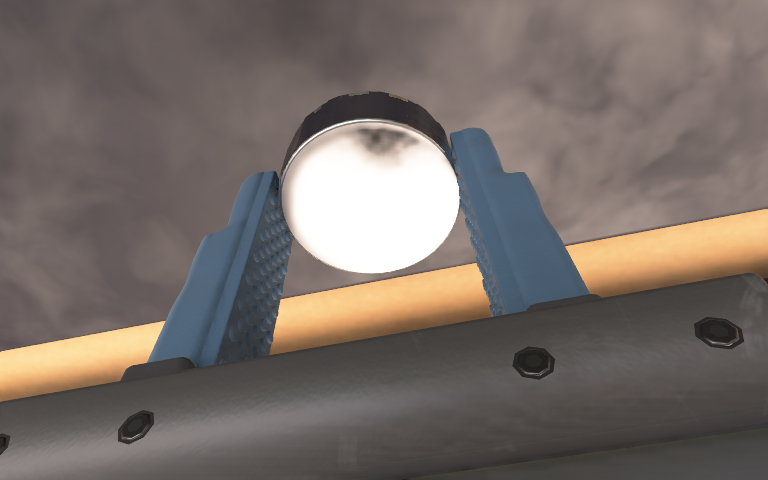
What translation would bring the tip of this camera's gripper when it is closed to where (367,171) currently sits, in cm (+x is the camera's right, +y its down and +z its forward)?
(0.0, -0.1, -1.5)

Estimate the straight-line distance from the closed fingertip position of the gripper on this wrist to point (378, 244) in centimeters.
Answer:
2.0

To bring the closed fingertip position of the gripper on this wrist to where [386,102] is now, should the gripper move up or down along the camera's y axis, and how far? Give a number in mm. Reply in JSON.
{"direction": "up", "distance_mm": 20}

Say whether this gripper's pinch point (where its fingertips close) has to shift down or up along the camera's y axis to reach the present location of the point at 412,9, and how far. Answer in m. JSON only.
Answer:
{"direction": "up", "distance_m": 0.069}

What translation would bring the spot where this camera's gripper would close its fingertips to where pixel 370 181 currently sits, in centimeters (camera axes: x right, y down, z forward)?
(0.1, 0.2, -1.3)

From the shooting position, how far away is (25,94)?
0.204 m

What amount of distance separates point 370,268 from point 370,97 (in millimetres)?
51

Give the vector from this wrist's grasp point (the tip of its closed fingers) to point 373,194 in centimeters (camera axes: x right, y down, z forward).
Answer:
(0.2, 0.5, -1.1)

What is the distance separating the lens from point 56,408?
70 mm

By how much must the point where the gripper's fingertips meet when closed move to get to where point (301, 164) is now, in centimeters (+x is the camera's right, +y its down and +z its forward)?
(-1.8, -0.2, -1.7)

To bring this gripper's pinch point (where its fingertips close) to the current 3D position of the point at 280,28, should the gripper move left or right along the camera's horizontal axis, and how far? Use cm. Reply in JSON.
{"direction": "left", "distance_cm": 3.5}

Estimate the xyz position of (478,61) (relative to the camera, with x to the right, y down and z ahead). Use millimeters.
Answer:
(38, -72, 202)

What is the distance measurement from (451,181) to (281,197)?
1.87 inches

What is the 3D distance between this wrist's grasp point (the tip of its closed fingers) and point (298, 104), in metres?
0.077

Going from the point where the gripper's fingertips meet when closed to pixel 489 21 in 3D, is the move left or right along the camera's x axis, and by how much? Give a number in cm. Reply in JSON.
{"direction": "right", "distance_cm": 4.5}

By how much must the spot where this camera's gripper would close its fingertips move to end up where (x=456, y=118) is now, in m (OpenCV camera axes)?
(0.036, -0.034, 0.064)

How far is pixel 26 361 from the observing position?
31.1cm

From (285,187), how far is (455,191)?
0.047 m

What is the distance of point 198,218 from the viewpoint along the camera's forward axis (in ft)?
0.793

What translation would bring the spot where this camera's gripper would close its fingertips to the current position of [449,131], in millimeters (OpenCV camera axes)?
(33, -29, 68)
